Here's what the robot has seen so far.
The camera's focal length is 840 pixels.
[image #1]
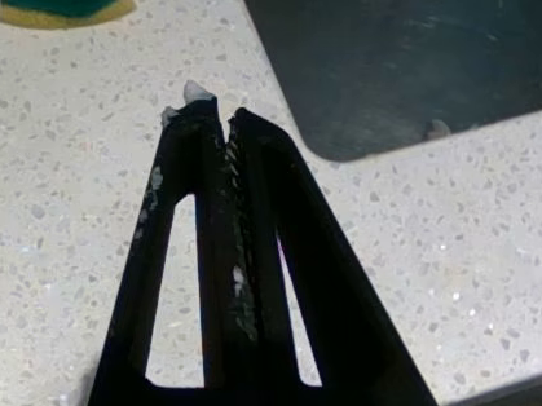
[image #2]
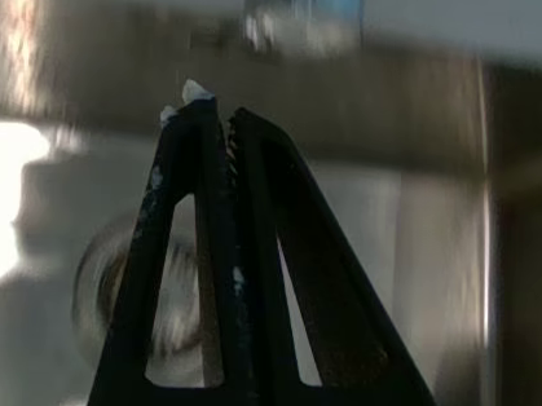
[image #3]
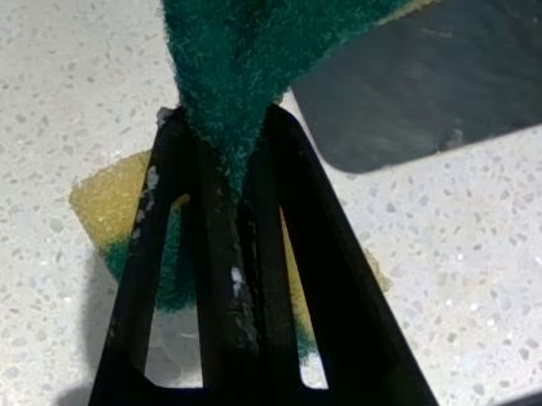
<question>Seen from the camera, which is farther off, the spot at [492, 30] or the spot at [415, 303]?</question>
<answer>The more distant is the spot at [492, 30].</answer>
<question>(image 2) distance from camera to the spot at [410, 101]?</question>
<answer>0.544 meters or so.</answer>
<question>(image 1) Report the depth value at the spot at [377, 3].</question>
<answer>The camera is 0.671 meters from the spot at [377, 3].</answer>
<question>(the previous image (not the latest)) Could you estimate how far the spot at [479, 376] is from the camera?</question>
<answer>About 0.644 meters from the camera.</answer>
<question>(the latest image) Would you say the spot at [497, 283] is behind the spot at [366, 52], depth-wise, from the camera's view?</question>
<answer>no</answer>
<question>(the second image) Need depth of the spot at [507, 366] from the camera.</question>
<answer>Close to 0.615 meters.</answer>
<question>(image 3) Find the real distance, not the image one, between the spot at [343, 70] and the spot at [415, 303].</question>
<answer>~0.332 meters</answer>
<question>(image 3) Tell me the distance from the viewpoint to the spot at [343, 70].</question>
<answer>Looks like 0.642 meters.</answer>
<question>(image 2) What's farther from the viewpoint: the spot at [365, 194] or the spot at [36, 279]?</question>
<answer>It would be the spot at [365, 194].</answer>
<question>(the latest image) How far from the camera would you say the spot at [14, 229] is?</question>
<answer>0.339 meters or so.</answer>
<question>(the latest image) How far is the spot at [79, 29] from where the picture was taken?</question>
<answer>Depth: 0.381 meters.</answer>
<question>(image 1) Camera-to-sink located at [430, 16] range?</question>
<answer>The camera is 0.675 meters from the sink located at [430, 16].</answer>
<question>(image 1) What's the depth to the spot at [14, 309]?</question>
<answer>It's 0.319 meters away.</answer>
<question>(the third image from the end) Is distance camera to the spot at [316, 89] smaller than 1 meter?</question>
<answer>yes</answer>
